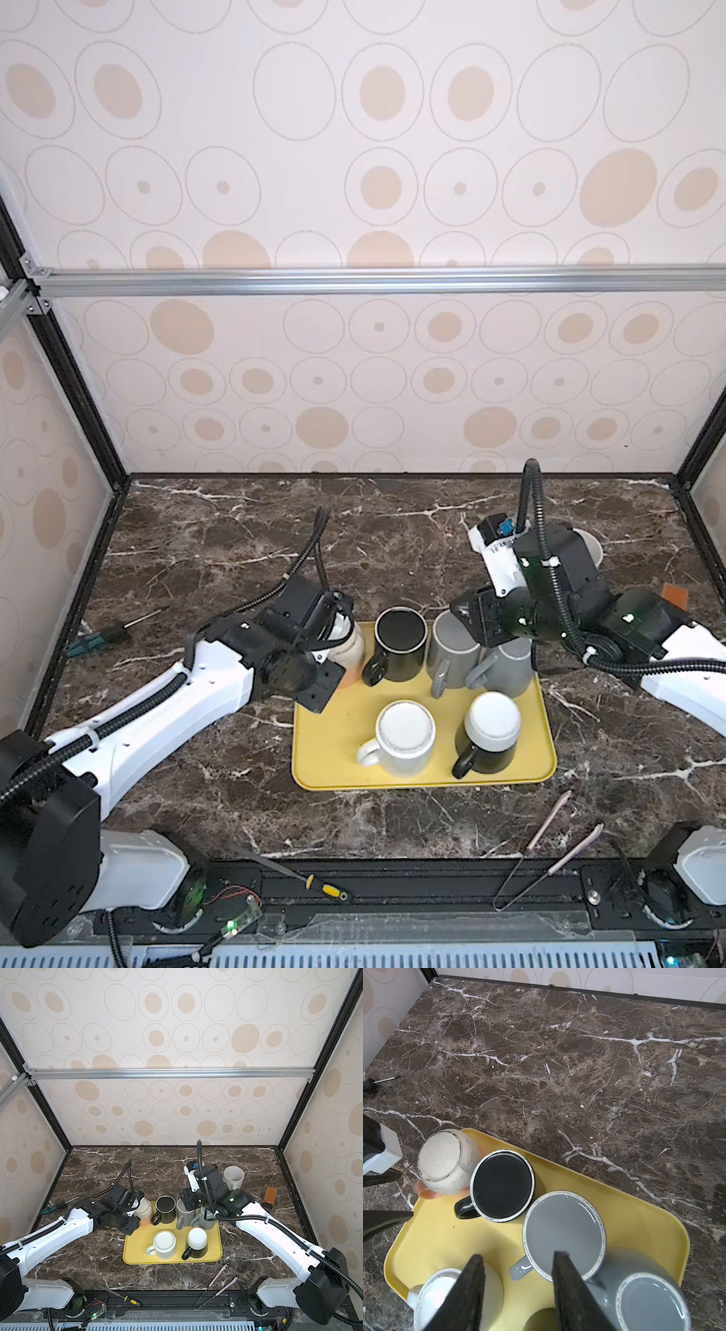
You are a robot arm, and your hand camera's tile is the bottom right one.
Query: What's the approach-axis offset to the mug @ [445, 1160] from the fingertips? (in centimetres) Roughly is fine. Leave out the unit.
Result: 17
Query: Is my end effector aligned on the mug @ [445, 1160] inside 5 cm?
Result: no
